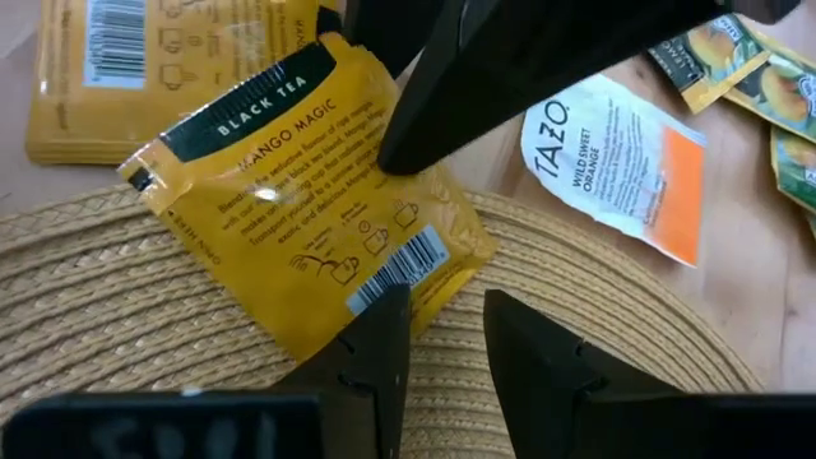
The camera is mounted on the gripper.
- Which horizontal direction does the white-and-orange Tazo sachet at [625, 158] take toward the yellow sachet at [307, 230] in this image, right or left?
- left
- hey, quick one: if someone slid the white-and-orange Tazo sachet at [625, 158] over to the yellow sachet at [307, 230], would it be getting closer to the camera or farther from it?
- closer
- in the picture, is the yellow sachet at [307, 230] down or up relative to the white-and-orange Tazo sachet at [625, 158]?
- down
